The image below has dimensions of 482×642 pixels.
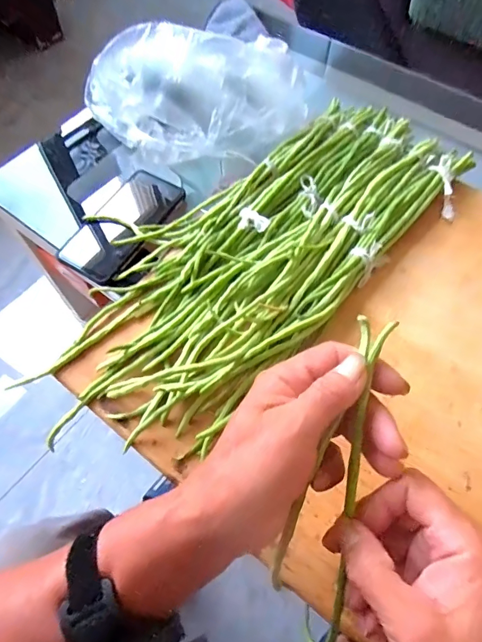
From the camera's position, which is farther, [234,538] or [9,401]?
[9,401]

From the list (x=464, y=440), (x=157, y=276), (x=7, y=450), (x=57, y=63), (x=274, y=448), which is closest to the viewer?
(x=274, y=448)

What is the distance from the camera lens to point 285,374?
26.1cm

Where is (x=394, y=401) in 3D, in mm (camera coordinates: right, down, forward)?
(150, 79, 405)

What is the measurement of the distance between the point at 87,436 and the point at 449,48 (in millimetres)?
1232

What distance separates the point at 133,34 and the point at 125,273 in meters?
0.286

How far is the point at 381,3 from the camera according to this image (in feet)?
3.586

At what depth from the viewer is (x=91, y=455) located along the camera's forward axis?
841 millimetres

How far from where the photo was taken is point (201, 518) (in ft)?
0.729

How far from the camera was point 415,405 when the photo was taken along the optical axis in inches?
15.80

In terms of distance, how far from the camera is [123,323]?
0.442 meters

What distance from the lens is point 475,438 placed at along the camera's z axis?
15.08 inches

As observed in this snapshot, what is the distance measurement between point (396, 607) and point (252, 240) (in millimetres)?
354

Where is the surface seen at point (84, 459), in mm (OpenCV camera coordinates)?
(-317, 279, 836)

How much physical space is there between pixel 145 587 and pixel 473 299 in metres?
0.422

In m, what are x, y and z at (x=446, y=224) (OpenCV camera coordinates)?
(0.249, -0.117, 0.501)

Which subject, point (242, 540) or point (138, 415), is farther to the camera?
point (138, 415)

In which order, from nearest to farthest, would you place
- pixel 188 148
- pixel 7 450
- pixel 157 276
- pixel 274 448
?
pixel 274 448, pixel 157 276, pixel 188 148, pixel 7 450

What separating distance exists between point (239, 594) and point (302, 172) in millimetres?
699

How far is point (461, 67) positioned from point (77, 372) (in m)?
1.141

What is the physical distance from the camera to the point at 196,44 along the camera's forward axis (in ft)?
1.592

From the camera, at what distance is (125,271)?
486 mm

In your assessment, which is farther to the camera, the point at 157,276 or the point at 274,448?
the point at 157,276
